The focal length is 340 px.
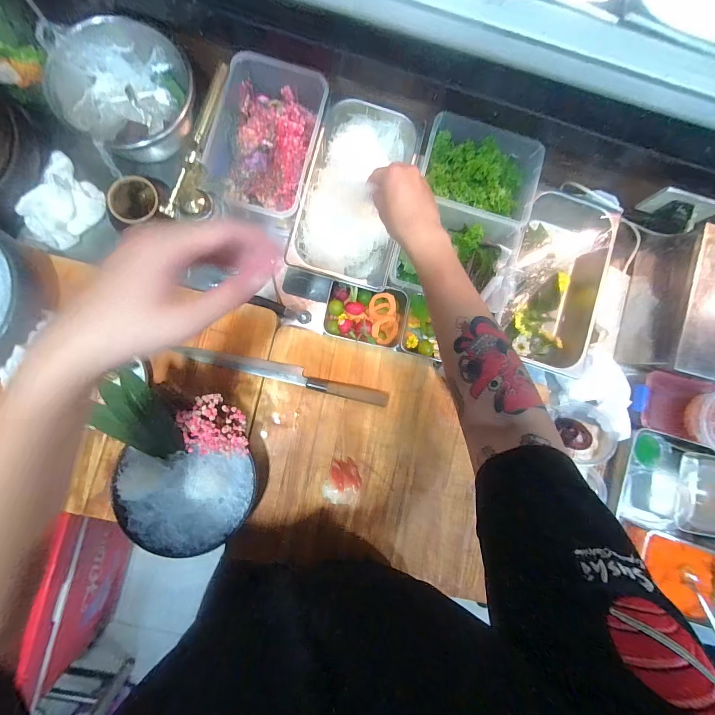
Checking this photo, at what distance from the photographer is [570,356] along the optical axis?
23.32 inches

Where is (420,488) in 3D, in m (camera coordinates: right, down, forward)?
(0.107, 0.220, 0.566)

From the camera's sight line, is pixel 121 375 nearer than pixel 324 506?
Yes

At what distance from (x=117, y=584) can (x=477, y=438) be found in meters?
1.45

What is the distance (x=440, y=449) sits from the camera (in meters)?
0.57

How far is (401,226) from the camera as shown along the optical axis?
0.40m

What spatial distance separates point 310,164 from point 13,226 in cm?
49.2

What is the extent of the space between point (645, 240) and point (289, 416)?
0.76 m

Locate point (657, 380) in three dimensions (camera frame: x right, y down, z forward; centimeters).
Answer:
(54.7, 4.2, 61.1)

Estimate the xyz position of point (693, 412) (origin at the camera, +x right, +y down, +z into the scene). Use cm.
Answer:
(55.4, 9.0, 55.3)

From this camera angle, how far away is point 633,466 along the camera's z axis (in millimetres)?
576

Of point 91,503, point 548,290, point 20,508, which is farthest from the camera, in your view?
point 548,290

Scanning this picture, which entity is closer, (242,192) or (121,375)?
(121,375)

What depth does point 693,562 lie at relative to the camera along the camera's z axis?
0.57 meters

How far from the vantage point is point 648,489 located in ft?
2.02

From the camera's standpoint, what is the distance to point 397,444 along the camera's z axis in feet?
1.86

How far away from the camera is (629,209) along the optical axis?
660mm

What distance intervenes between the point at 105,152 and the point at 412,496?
2.414ft

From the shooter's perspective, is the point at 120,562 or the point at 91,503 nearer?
the point at 91,503

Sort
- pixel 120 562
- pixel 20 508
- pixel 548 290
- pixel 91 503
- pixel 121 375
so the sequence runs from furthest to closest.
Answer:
pixel 120 562 > pixel 548 290 > pixel 91 503 > pixel 121 375 > pixel 20 508

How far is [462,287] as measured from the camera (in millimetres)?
372

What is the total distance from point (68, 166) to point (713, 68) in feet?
3.18

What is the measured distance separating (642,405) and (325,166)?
0.69m
